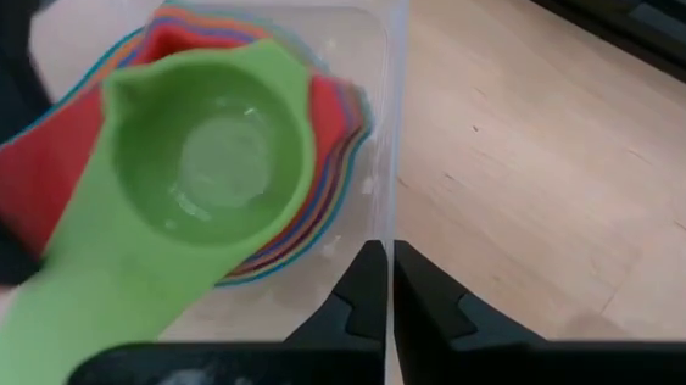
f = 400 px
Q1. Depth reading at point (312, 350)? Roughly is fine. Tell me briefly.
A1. 35 millimetres from the camera.

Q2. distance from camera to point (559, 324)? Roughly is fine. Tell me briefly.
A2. Depth: 160 millimetres.

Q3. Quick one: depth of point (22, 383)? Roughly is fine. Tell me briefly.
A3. It's 113 millimetres away.

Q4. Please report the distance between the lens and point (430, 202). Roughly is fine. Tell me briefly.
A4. It's 170 millimetres away.

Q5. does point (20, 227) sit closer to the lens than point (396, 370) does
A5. yes

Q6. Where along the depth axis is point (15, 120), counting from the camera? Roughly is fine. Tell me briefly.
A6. Its depth is about 111 millimetres.

